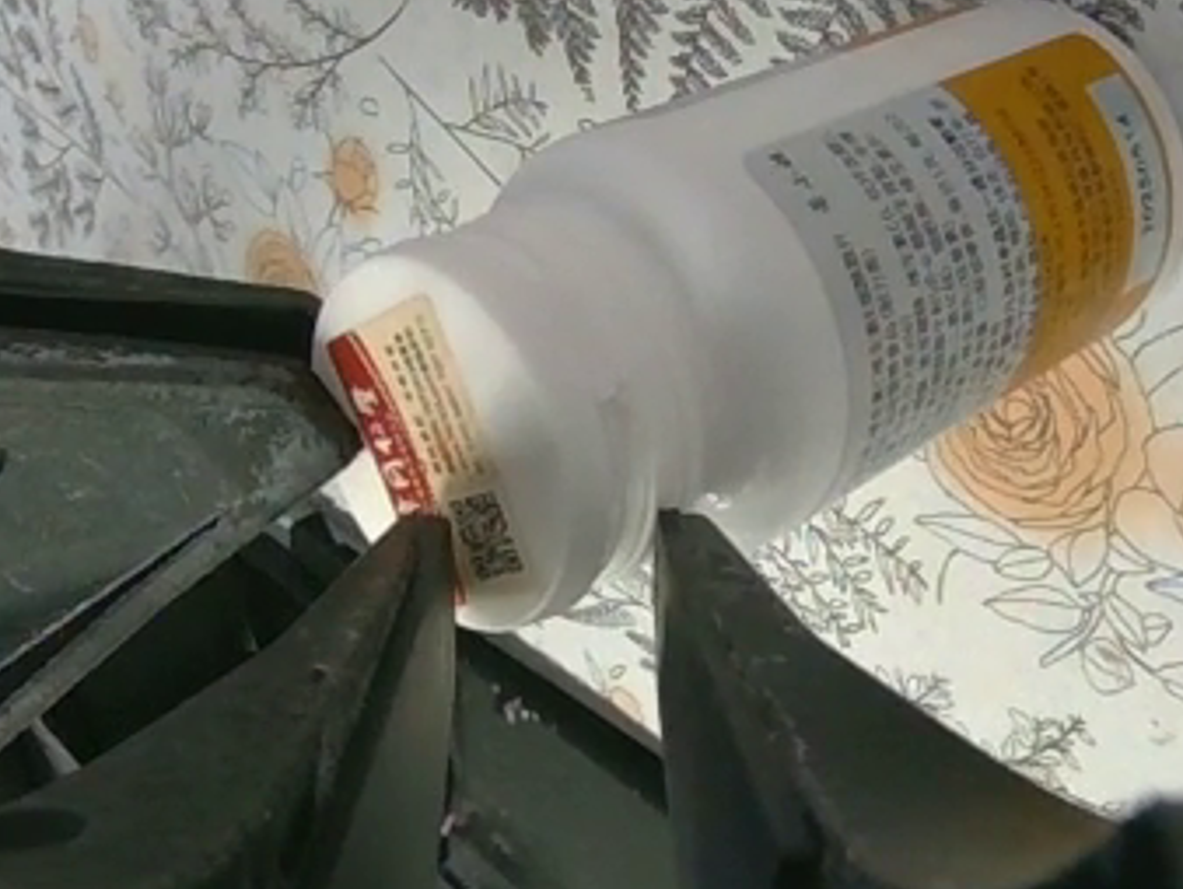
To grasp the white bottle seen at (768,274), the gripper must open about 45 mm.
